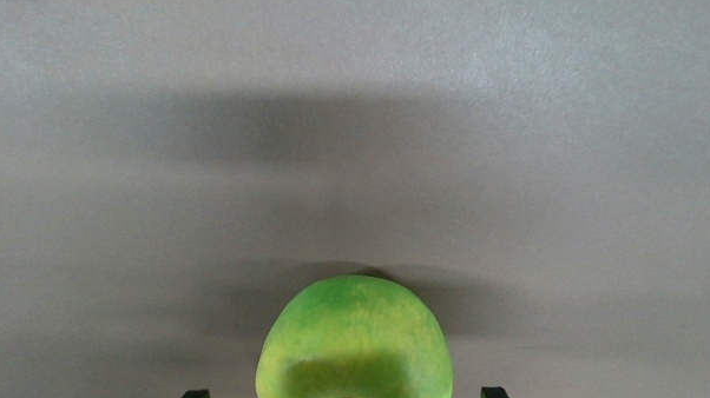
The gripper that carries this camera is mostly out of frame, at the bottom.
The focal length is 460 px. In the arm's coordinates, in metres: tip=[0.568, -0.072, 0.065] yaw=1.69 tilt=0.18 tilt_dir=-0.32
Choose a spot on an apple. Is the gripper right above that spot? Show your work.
Apple: pixel (353, 378)
Going straight down, the gripper lands at: (347, 392)
Gap right in the image ≈ 0.002 m
Gap up in the image ≈ 0.006 m
Image right, in the arm's axes = (cos(yaw), sin(yaw)) = (cos(1.69), sin(1.69)) = (-0.119, 0.993)
Image up, in the arm's axes = (-sin(yaw), cos(yaw)) = (-0.993, -0.119)
Move = gap right * image right + gap up * image up = 0.002 * (-0.119, 0.993) + 0.006 * (-0.993, -0.119) = (-0.006, 0.001) m
Goal = tip + move = (0.568, -0.072) + (-0.006, 0.001) = (0.562, -0.071) m
Length of the move = sqrt((-0.006)^2 + 0.001^2) = 0.006 m
Lined up (within 0.02 m)? 0.006 < 0.02, so yes
